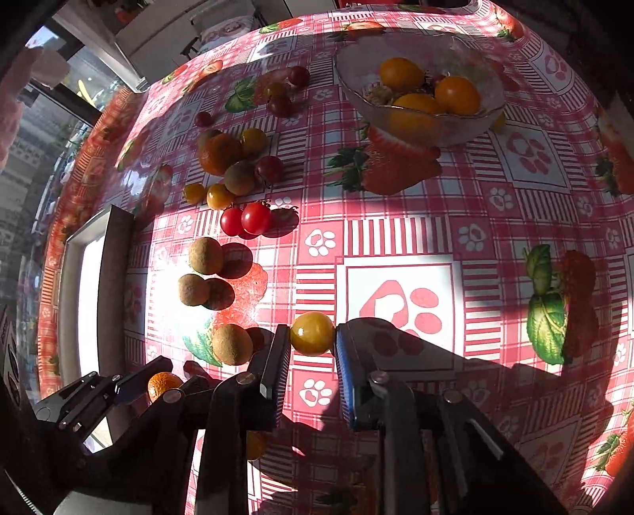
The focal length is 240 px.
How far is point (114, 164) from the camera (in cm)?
31.1
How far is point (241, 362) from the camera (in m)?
0.139
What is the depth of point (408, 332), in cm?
12.8
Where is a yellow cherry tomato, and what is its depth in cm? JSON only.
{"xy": [312, 333], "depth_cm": 11.3}
